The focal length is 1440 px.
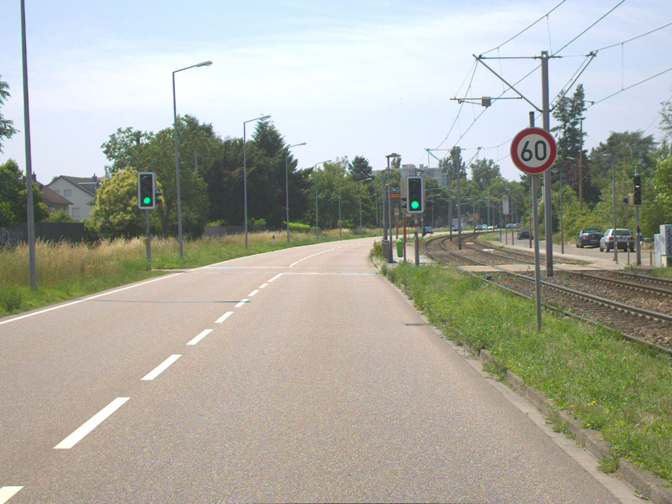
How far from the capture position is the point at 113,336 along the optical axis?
1952 centimetres

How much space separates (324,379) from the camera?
14.2m

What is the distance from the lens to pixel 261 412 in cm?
1156

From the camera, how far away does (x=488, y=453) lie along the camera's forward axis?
31.1 ft

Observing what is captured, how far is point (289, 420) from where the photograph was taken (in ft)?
36.2

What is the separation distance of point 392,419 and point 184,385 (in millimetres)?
3069

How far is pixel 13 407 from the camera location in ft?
38.9

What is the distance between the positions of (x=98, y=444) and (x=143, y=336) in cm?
974

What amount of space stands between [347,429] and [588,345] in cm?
593

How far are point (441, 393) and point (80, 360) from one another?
4.89 m

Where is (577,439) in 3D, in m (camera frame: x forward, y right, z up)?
(10.09, 1.69, -1.31)

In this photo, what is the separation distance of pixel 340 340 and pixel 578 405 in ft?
27.3

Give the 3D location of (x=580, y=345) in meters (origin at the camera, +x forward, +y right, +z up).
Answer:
(15.81, 2.69, -1.02)

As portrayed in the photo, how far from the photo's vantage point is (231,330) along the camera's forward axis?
20.5 m

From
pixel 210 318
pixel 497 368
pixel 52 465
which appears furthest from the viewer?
pixel 210 318

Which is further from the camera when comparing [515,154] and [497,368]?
[515,154]

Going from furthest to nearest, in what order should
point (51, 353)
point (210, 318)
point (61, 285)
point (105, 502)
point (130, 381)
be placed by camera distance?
1. point (61, 285)
2. point (210, 318)
3. point (51, 353)
4. point (130, 381)
5. point (105, 502)

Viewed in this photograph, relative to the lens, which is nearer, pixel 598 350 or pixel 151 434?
pixel 151 434

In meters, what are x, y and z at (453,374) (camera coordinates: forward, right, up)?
(14.67, 1.20, -1.24)

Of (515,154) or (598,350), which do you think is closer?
(598,350)

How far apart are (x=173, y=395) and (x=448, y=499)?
5218 mm

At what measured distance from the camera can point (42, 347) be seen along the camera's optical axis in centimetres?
1776

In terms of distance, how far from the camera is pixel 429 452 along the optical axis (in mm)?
9400
